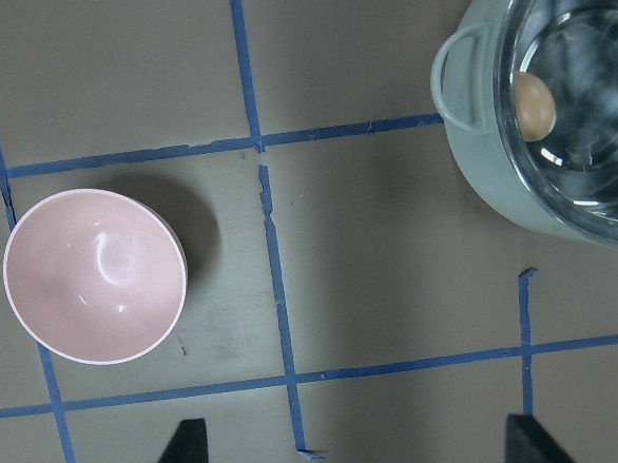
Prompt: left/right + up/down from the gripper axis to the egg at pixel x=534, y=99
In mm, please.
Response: Move the gripper 152 millimetres right and 151 millimetres up.

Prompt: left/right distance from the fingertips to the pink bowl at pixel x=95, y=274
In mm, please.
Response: I'd say 220 millimetres left.

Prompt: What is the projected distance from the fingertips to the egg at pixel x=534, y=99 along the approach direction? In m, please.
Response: Approx. 0.230 metres.

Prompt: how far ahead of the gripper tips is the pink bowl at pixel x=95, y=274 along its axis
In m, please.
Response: 0.298 metres in the pointing direction.

